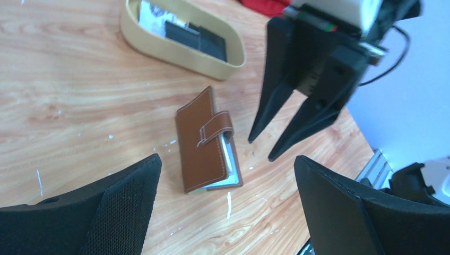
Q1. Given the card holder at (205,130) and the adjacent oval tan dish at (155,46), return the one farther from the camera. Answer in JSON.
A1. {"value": "adjacent oval tan dish"}

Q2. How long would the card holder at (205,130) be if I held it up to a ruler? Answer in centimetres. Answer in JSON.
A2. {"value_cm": 11.7}

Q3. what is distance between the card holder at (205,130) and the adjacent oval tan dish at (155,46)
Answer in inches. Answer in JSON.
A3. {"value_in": 5.4}

